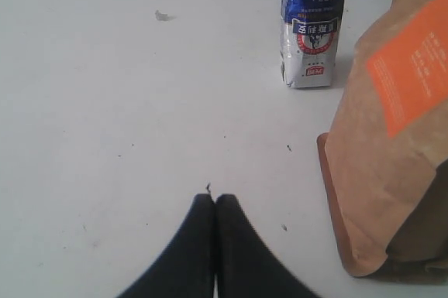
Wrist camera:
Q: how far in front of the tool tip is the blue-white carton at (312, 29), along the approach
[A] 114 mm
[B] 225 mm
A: B
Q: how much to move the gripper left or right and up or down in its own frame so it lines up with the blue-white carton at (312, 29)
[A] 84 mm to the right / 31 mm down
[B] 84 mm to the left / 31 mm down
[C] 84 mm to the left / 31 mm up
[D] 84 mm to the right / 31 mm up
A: D
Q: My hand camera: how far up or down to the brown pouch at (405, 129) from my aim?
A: 7 mm up
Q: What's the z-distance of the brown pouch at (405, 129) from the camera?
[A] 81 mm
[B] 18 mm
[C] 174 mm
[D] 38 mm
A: C
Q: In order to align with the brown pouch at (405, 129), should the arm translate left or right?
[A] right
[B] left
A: A
